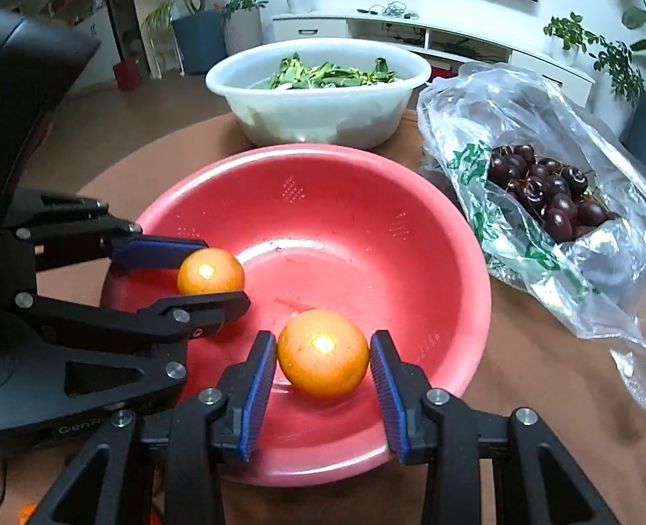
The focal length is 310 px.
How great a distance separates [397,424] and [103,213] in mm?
167

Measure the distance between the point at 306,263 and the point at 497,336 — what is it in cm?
12.9

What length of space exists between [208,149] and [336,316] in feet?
0.850

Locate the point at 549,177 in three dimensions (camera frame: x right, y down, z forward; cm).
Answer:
(19.6, -7.3, 20.6)

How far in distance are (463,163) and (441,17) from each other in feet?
6.664

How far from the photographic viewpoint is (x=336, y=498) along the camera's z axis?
112 millimetres

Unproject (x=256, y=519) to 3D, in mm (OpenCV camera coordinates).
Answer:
(-31, 121, 104)

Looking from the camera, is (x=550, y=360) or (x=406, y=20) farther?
(x=406, y=20)

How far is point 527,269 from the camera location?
14.9cm

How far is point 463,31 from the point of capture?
125.2 cm

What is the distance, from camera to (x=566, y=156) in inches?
8.04

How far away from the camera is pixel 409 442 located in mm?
64

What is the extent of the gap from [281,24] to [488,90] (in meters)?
2.103

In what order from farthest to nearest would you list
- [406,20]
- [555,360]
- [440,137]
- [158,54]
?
[158,54] → [406,20] → [440,137] → [555,360]

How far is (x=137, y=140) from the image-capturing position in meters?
1.410

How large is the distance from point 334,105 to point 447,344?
0.646 ft

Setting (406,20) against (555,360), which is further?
(406,20)

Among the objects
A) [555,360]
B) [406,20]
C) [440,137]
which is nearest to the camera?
[555,360]

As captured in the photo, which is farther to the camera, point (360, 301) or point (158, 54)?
point (158, 54)

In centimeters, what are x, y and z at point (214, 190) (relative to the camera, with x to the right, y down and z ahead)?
(-7.2, -4.8, 19.4)

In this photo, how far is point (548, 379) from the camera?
0.453 ft

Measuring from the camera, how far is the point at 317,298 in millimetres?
179

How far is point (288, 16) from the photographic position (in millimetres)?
1557
